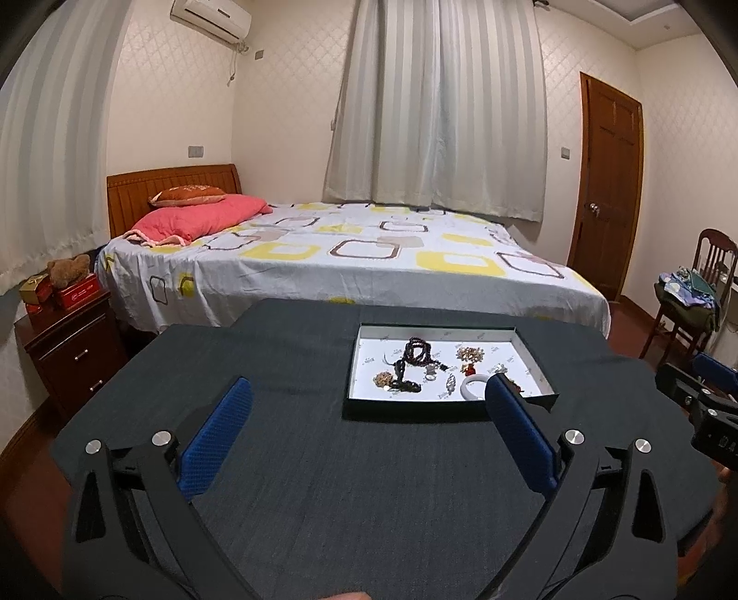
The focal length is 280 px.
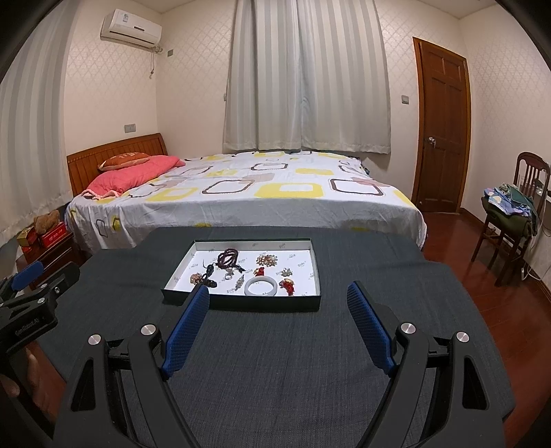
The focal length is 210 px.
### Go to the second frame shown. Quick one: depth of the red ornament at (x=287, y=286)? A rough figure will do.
about 42 cm

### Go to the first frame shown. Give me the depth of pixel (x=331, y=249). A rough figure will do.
about 92 cm

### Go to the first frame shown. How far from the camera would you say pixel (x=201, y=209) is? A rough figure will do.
about 119 cm

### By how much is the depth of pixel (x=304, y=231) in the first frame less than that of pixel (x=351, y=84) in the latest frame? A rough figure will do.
34 cm

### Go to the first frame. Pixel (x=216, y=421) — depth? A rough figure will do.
about 8 cm

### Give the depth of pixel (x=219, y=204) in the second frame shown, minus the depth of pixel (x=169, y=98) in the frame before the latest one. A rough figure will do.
-37 cm

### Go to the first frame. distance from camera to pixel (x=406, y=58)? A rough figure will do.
about 149 cm

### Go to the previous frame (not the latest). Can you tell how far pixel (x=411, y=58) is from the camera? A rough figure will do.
about 149 cm

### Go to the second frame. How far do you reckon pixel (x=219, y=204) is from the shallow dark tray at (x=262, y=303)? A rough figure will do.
about 48 cm

